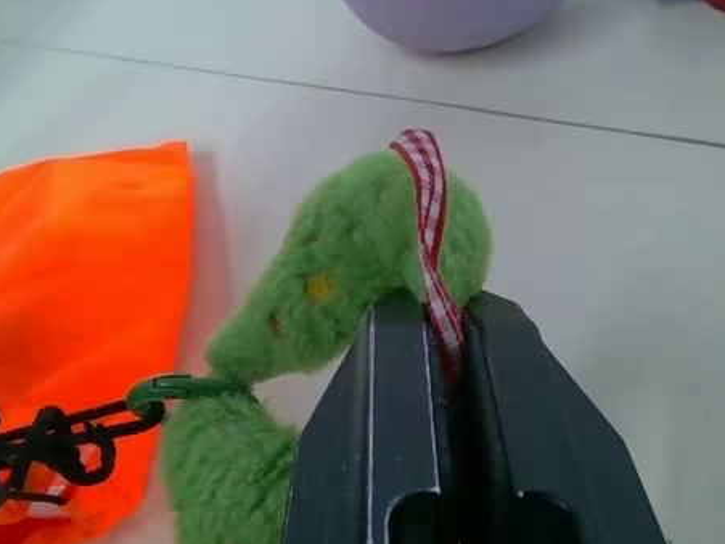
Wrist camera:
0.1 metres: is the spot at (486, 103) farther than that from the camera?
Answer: yep
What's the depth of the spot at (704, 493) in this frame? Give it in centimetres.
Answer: 17 centimetres
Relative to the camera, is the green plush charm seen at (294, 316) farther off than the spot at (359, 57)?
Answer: nope
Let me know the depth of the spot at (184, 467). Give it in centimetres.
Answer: 10 centimetres
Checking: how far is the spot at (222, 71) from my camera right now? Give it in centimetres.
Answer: 39 centimetres
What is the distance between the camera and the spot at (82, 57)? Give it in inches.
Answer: 19 inches
